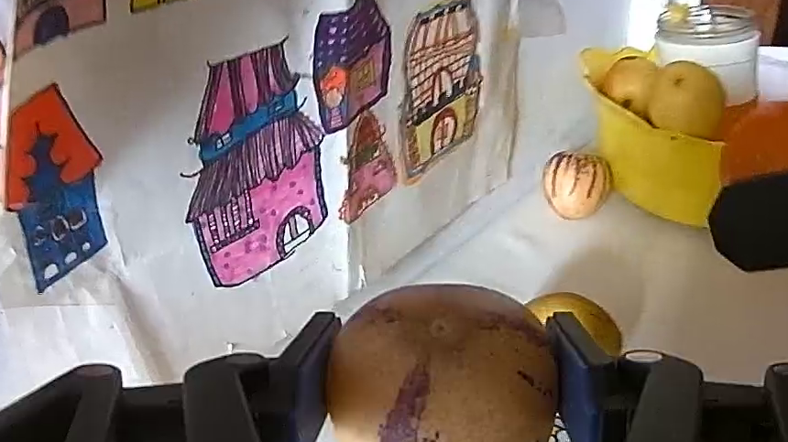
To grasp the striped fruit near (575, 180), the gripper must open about 54 mm.
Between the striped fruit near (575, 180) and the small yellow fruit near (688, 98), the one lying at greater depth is the striped fruit.
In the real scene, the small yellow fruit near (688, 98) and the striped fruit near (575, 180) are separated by 114 mm, point to point.
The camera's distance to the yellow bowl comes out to 476 mm.
